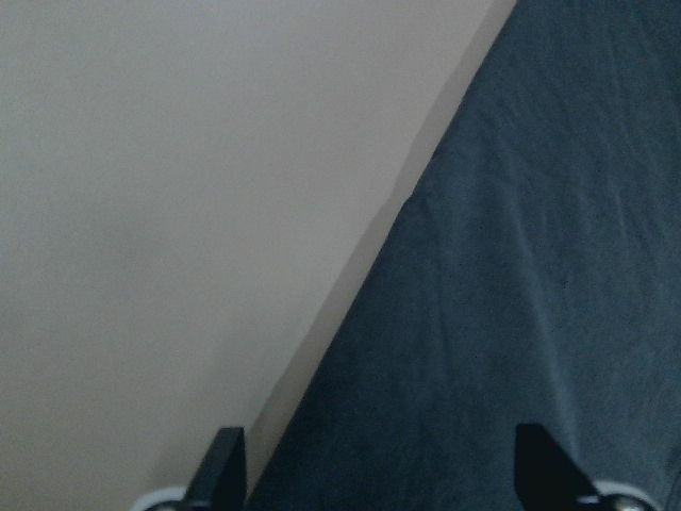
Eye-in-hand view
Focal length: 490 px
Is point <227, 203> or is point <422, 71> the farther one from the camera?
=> Between point <422, 71> and point <227, 203>, the one that lies farther from the camera is point <422, 71>.
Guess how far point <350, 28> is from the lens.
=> The camera's distance to point <350, 28> comes out to 28.8 cm.
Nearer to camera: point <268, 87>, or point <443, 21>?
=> Of point <268, 87> and point <443, 21>, nearest the camera position is point <268, 87>.
